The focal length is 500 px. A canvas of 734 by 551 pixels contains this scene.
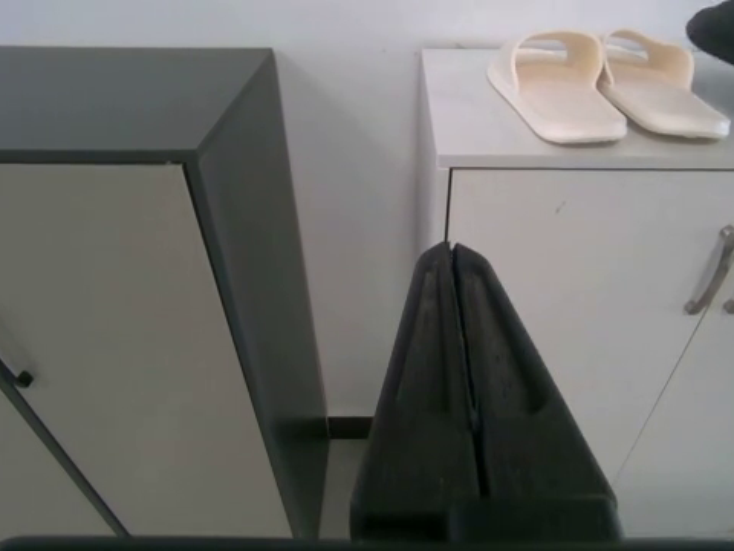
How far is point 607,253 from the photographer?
283 millimetres

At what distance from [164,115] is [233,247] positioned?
8.2cm

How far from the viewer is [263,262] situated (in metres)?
0.384

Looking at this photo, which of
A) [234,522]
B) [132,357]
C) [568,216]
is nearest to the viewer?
[568,216]

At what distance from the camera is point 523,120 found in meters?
0.281

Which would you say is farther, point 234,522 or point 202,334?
point 234,522

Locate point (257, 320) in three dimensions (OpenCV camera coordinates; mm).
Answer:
(-78, 32, 367)

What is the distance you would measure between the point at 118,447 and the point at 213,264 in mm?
232

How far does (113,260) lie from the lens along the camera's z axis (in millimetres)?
299

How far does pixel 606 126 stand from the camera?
0.811 feet

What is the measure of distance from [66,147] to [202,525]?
41.5 cm

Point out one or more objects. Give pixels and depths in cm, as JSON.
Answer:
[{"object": "white cabinet", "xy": [581, 276], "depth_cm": 29.4}, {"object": "dark grey cabinet", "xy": [77, 100], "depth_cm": 31.6}]

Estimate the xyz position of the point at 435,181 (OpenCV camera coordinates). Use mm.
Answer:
(36, -50, 263)

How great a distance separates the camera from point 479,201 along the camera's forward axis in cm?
26.3

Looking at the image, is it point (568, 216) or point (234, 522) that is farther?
point (234, 522)

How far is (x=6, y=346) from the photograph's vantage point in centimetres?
35.3

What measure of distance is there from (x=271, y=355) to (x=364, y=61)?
0.833ft

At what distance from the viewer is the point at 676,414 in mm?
378
